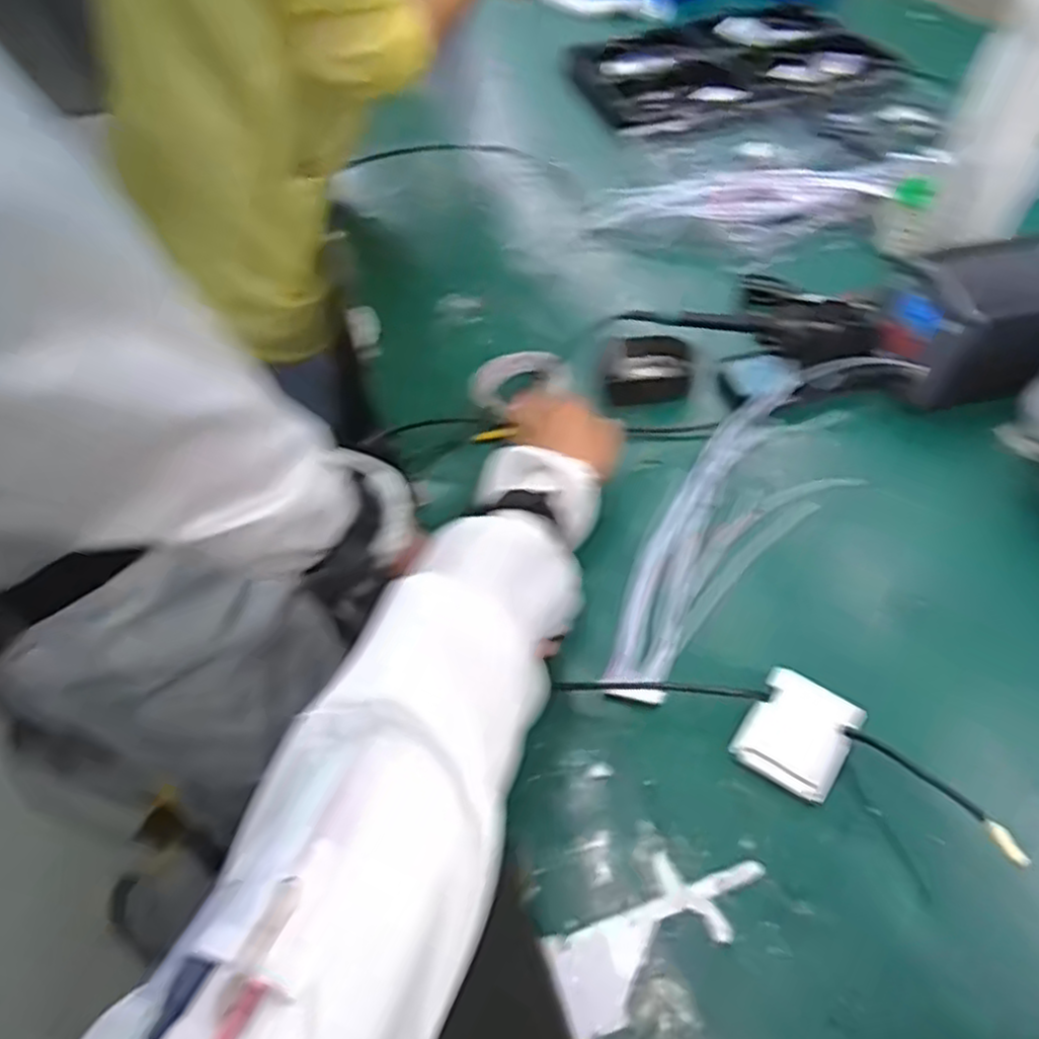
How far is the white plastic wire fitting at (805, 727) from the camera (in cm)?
53.9
